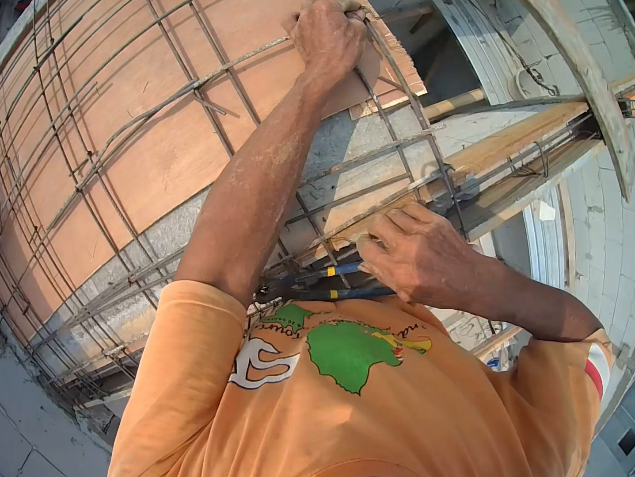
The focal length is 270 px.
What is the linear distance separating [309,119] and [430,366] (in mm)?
242

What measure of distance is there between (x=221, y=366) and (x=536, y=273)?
2355 mm

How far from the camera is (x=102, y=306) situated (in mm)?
345

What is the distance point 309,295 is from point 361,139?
0.21m

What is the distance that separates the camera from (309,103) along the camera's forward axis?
0.22m

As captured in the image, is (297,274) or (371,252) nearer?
(371,252)

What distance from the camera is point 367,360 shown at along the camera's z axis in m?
0.20

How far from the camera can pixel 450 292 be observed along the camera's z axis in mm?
214

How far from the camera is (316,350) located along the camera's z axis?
0.692 ft

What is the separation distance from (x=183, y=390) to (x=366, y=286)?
0.28 metres

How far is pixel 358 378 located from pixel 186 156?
0.31 metres

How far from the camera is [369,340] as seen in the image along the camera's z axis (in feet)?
0.77

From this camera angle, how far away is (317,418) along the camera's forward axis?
0.466 feet

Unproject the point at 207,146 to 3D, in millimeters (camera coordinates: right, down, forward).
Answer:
(-137, -116, 305)

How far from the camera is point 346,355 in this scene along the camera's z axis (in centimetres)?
20.6

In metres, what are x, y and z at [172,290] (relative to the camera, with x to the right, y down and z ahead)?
(-0.118, 0.042, 0.196)

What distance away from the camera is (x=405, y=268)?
0.22 metres

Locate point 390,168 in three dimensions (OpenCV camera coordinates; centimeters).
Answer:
(9.5, -9.1, 33.4)

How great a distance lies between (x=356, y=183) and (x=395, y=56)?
186mm
